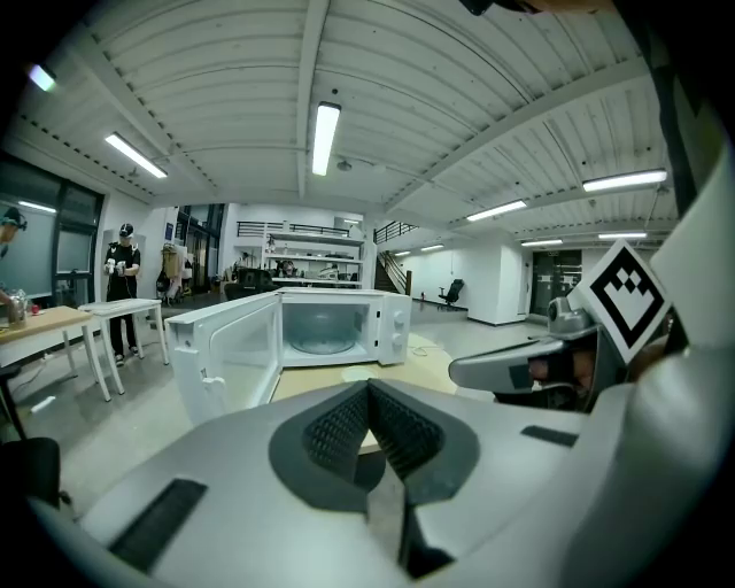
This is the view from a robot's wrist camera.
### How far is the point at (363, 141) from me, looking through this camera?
Approx. 187 centimeters.

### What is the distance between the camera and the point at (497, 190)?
Approx. 251 centimeters.

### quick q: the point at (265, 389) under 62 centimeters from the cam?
Yes.

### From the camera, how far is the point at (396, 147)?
Approx. 195 centimeters.

